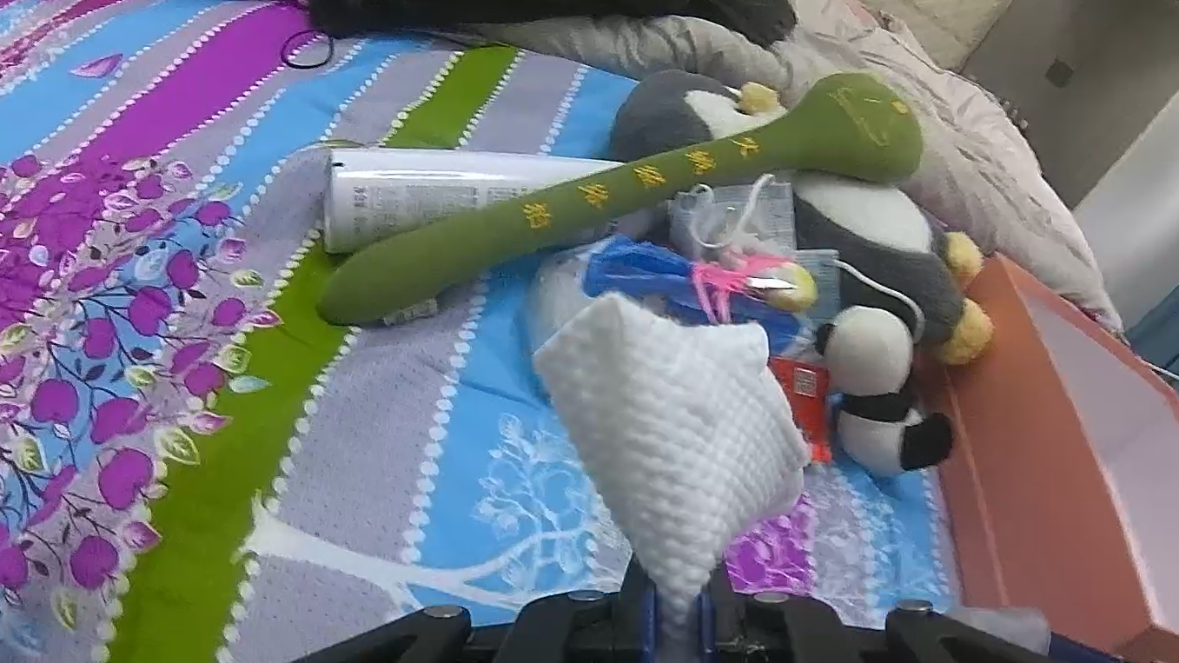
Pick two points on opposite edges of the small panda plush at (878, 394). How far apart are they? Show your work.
Physical span ≈ 10.6 cm
Opposite edges: (842, 311), (911, 469)
Span in pixels = sqrt((911 - 842)^2 + (469 - 311)^2) = 172 px
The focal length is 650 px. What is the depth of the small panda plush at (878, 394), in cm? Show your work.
Depth = focal length * physical span / span in pixels = 650 * 10.6 / 172 = 40.1 cm
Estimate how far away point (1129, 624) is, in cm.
25.4
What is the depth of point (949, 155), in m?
0.70
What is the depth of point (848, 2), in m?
1.10
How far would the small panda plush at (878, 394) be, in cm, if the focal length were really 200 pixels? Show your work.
Depth = focal length * physical span / span in pixels = 200 * 10.6 / 172 = 12.3 cm
